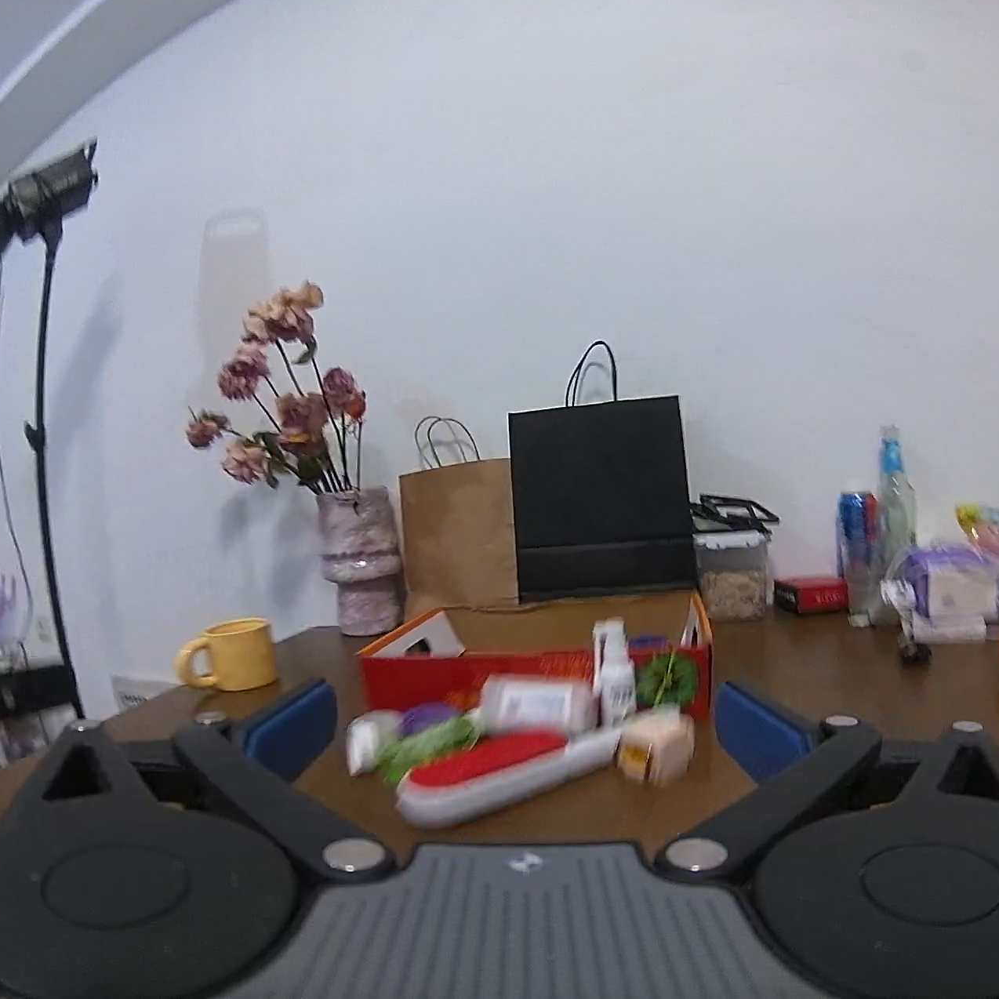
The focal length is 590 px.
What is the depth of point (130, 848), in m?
0.047
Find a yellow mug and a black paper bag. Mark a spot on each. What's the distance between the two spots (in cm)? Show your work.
Yellow mug: at (234, 655), depth ≈ 65.8 cm
Black paper bag: at (598, 498), depth ≈ 81.5 cm
Difference across the image ≈ 50.9 cm
Depth difference = 81.5 - 65.8 = 15.7 cm
Total distance = √(difference across the image² + depth difference²) = √(50.9² + 15.7²) = 53.3 cm
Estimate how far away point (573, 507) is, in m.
0.826
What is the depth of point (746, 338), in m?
0.839
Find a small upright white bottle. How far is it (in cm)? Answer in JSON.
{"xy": [612, 674], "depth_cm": 46.2}
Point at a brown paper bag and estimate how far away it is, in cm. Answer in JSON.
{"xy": [457, 537], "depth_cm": 91.5}
